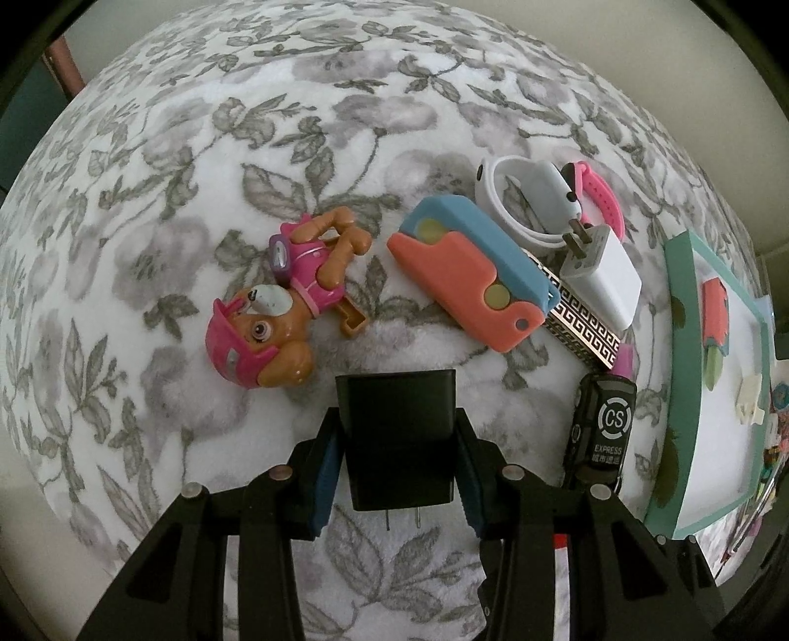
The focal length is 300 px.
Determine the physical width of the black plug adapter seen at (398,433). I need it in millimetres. I'd say 37 millimetres.
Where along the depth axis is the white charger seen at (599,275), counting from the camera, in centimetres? The white charger seen at (599,275) sits about 11.4 centimetres away.
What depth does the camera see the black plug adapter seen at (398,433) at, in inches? About 3.9 inches.
